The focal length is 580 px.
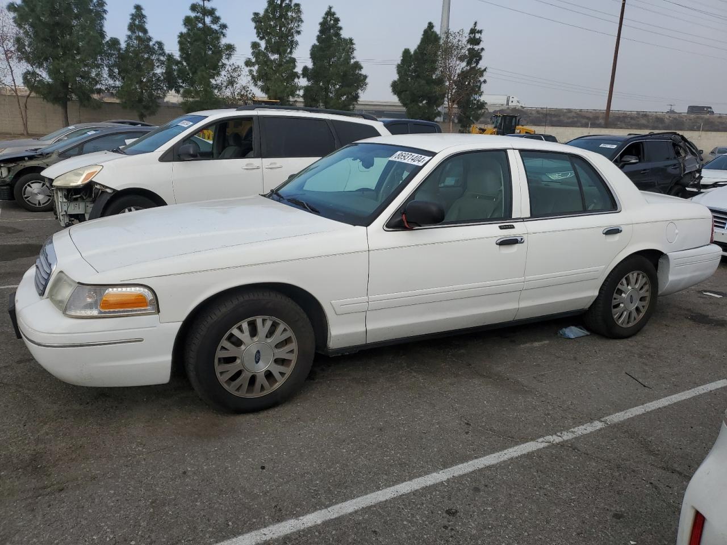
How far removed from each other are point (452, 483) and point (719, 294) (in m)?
5.38

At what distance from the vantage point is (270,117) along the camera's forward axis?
744 cm

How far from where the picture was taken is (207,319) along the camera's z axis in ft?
10.5

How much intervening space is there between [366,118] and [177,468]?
6146mm

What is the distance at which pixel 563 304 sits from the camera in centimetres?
457

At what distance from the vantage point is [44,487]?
2.74 metres

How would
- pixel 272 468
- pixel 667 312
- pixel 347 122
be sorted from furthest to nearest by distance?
1. pixel 347 122
2. pixel 667 312
3. pixel 272 468

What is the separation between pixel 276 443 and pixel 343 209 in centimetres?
161

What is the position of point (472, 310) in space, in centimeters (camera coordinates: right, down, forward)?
(77, 27, 410)

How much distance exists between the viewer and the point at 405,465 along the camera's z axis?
3037 mm

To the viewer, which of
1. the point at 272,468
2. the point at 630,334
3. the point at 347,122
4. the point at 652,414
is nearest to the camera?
the point at 272,468

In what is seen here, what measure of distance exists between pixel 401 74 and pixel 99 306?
43.8 metres

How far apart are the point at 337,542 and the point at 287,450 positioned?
0.76 m

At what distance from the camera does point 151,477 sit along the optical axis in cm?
285

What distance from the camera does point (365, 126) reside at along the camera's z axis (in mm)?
7902

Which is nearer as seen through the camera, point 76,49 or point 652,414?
point 652,414

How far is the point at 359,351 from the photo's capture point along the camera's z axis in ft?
14.8

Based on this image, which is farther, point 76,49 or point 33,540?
point 76,49

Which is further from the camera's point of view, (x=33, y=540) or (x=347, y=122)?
(x=347, y=122)

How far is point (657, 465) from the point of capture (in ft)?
10.3

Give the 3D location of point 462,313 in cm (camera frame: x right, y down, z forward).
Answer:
(69, 29, 406)

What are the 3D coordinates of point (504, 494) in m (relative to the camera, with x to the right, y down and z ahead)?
(0.69, 1.09, 2.84)

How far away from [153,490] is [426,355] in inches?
92.0
